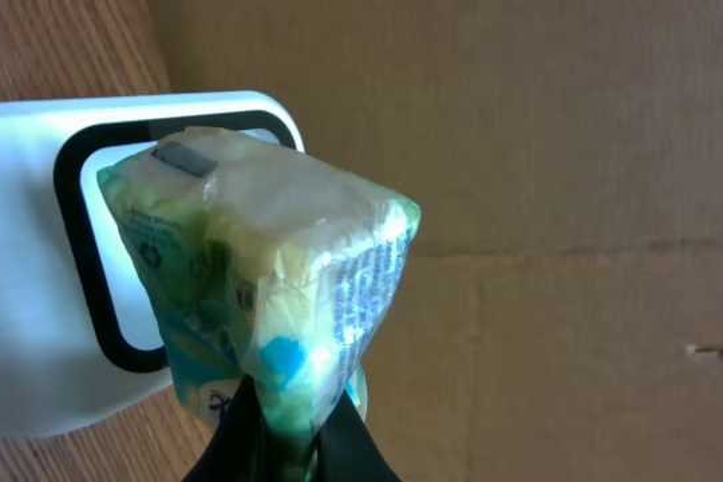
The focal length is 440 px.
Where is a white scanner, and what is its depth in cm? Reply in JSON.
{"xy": [16, 307], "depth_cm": 11.1}
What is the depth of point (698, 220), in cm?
15.9
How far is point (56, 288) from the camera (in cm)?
11.3
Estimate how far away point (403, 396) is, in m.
0.251
